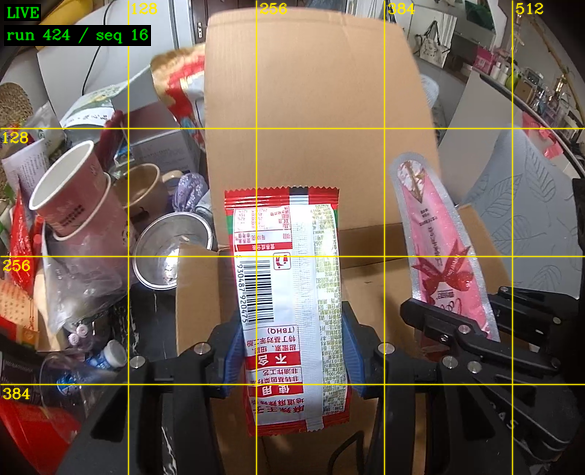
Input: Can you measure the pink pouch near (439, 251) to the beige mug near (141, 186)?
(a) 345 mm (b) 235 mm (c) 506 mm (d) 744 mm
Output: (a)
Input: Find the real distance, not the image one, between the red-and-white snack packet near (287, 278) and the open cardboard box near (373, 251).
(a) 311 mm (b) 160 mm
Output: (b)
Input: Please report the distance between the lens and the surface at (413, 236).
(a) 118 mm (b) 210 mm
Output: (a)
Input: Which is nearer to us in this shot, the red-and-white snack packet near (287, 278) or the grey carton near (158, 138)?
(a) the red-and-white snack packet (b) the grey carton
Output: (a)
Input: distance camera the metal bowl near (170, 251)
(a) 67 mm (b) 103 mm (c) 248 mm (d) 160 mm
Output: (c)
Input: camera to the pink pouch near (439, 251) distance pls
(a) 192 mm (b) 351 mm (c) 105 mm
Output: (c)
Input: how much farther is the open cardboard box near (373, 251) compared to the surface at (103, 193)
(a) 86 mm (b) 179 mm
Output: (a)
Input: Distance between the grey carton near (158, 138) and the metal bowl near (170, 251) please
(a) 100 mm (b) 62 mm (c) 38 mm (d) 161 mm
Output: (d)
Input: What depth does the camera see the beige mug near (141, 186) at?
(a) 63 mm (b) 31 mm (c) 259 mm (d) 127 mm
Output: (c)
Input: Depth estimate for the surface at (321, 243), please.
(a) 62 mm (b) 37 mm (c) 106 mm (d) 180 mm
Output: (c)
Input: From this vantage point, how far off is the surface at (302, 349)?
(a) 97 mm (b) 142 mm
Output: (a)
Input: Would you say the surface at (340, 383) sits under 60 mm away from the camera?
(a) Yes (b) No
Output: (b)
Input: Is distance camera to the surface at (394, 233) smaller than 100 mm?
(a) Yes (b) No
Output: (b)
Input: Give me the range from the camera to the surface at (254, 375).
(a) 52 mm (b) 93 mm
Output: (b)
